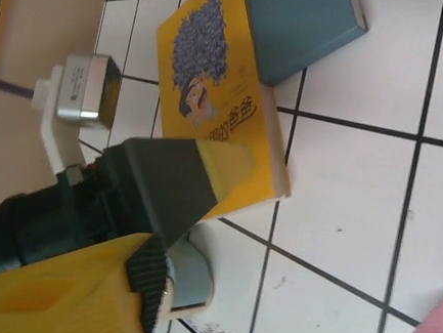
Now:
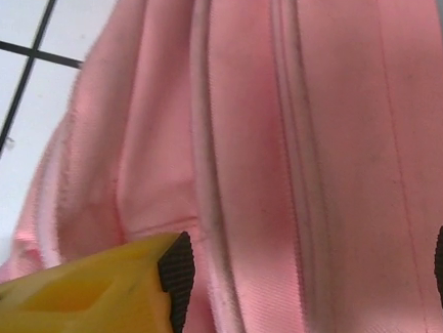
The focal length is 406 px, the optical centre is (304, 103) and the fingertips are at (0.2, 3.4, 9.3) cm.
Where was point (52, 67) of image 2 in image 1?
[435, 149]
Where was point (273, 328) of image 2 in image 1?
out of view
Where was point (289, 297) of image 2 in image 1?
out of view
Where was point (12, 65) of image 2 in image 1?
[406, 150]
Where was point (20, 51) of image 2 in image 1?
[410, 137]
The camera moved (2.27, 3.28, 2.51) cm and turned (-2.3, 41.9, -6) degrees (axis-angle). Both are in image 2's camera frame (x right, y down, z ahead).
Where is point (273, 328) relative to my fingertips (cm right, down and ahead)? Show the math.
Match in image 1: out of view, so can't triangulate
Depth ≈ 12.6 cm
Right of the camera = (x - centre x) × depth / focal length = (273 - 304) × 12.6 / 406 = -1.0 cm
Down from the camera = (y - centre y) × depth / focal length = (328 - 103) × 12.6 / 406 = 7.0 cm
From the fingertips = (right, down, depth) - fingertips = (-1.0, 7.0, 12.6) - (0.2, 3.4, 9.3) = (-1.2, 3.6, 3.3) cm
Would closing now pinch that exact spot? no
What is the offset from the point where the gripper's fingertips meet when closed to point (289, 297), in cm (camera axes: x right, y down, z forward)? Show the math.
Match in image 1: out of view, so can't triangulate
Depth ≈ 12.7 cm
Right of the camera = (x - centre x) × depth / focal length = (289 - 304) × 12.7 / 406 = -0.5 cm
Down from the camera = (y - centre y) × depth / focal length = (297 - 103) × 12.7 / 406 = 6.1 cm
From the fingertips = (right, down, depth) - fingertips = (-0.5, 6.1, 12.7) - (0.2, 3.4, 9.3) = (-0.7, 2.7, 3.4) cm
Would closing now pinch that exact spot? no
